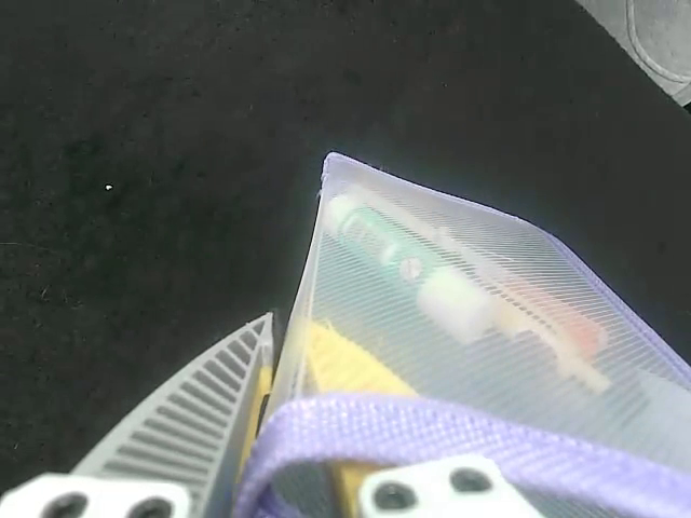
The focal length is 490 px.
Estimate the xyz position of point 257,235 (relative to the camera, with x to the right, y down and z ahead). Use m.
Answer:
(-0.048, -0.013, 0.267)

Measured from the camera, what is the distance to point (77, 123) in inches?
9.84

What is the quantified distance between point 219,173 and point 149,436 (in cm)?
19.7

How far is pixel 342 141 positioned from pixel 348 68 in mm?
43

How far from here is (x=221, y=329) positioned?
0.260m

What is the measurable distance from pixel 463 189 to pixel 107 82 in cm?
20.5

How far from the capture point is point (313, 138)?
0.908ft

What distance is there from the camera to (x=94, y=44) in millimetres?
254

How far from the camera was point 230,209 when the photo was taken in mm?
265

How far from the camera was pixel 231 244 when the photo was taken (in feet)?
0.867

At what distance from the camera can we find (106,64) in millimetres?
254

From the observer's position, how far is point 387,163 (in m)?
0.285

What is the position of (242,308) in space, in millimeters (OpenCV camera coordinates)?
(-56, 27, 264)

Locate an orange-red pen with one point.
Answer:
(551, 325)

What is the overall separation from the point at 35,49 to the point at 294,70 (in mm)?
132
